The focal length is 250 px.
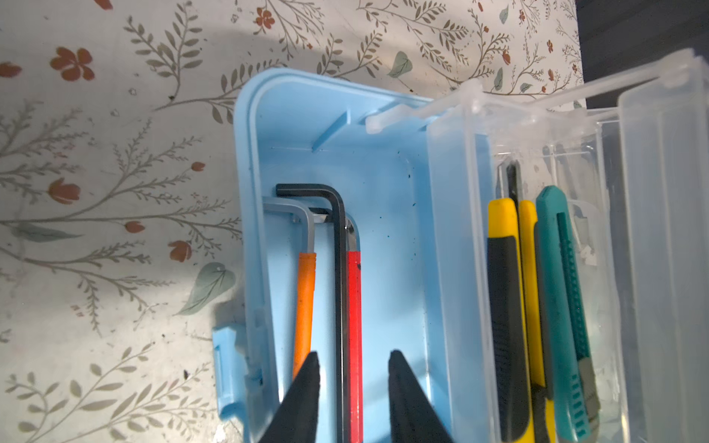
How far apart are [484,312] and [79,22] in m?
0.232

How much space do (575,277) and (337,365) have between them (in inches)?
6.53

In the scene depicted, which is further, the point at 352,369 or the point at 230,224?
the point at 352,369

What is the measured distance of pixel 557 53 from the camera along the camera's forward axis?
0.374 meters

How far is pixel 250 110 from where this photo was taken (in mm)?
98

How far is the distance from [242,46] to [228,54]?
0.012m

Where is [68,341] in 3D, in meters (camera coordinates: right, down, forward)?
(-0.139, 0.054, 0.121)

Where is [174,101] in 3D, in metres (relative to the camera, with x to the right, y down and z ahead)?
(-0.105, -0.065, 0.146)

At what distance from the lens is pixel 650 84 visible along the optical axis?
10.3cm

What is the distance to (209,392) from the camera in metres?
0.148

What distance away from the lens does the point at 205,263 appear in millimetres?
150

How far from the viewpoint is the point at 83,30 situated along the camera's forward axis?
0.129 metres

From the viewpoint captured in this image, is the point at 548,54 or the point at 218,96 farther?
the point at 548,54

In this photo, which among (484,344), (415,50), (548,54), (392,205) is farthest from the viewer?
(548,54)

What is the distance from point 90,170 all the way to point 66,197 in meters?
0.016

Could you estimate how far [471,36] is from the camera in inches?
10.99

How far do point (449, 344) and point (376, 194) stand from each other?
0.121 m

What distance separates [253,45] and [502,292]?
0.675 feet

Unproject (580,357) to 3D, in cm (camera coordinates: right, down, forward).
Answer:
(14.2, 8.0, 16.0)

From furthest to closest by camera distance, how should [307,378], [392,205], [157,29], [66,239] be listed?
[392,205], [157,29], [66,239], [307,378]

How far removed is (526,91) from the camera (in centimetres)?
32.8

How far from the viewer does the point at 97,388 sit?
12.5 centimetres

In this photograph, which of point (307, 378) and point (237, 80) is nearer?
point (307, 378)
